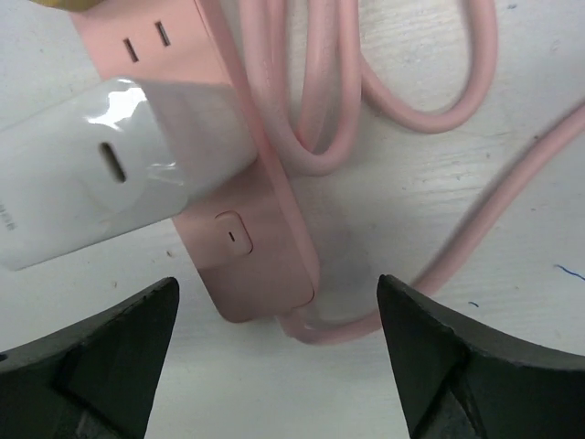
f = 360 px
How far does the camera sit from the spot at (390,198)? I'd estimate 15.1cm.
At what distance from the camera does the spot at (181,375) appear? Maybe 19.5cm.
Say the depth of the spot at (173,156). Somewhere near 7.0cm.
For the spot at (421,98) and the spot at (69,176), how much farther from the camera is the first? About 6.5cm.
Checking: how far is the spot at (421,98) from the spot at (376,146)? Somewhere around 2.5cm.
